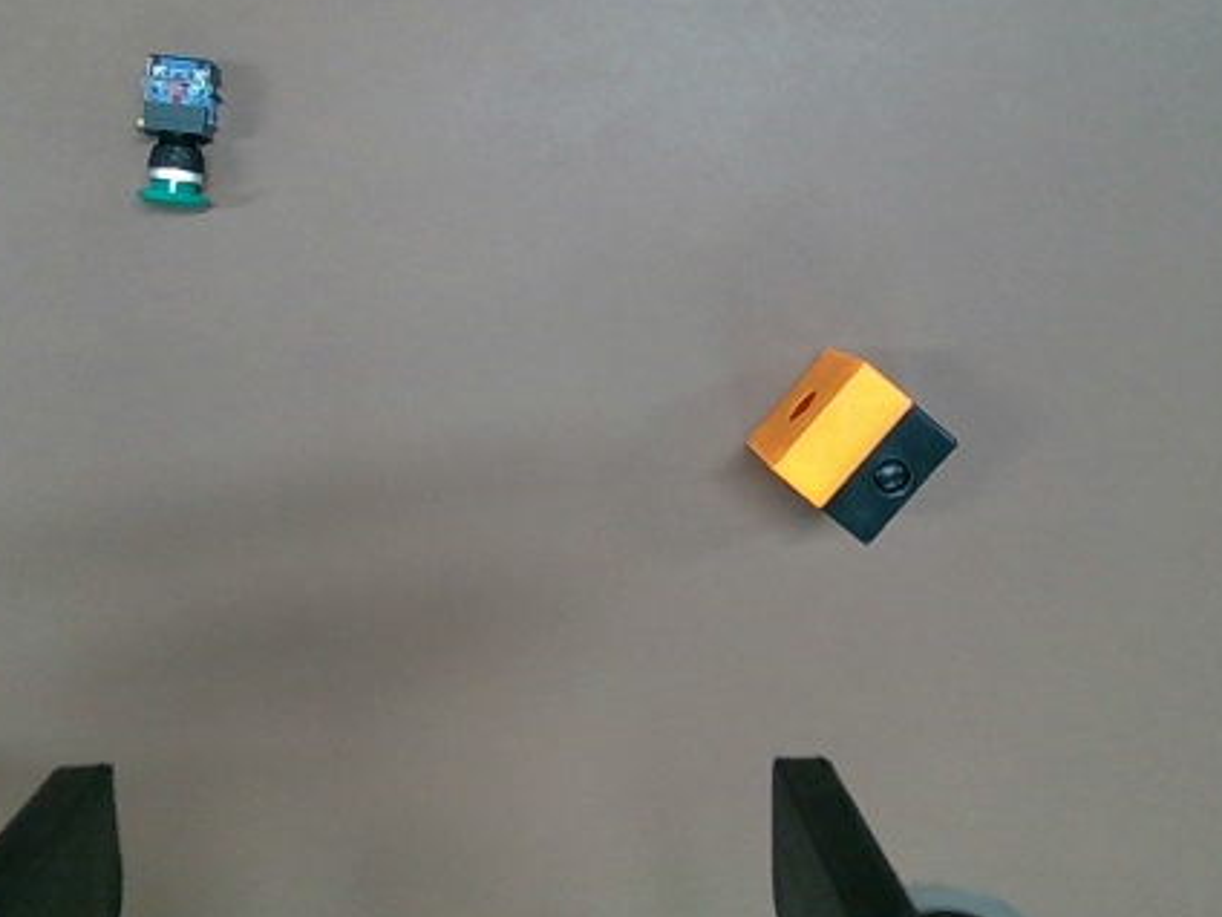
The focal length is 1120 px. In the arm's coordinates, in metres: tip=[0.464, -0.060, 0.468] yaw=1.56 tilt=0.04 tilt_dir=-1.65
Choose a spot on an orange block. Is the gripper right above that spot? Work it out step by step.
Orange block: at (843, 405)
Going straight down, the gripper lands at: (526, 383)
Gap right in the picture ~ 0.161 m
Gap up in the picture ~ -0.003 m
Picture right, in the arm's axes = (cos(yaw), sin(yaw)) = (cos(1.56), sin(1.56)) = (0.011, 1.000)
Picture up, in the arm's axes = (-sin(yaw), cos(yaw)) = (-1.000, 0.011)
Move = gap right * picture right + gap up * picture up = 0.161 * (0.011, 1.000) + (-0.003) * (-1.000, 0.011) = (0.005, 0.161) m
New position = tip + move = (0.464, -0.060) + (0.005, 0.161) = (0.469, 0.101) m
Distance to move = sqrt(0.005**2 + 0.161**2) = 0.161 m
Lined up (within 0.02 m)? 0.161 >= 0.02, so no
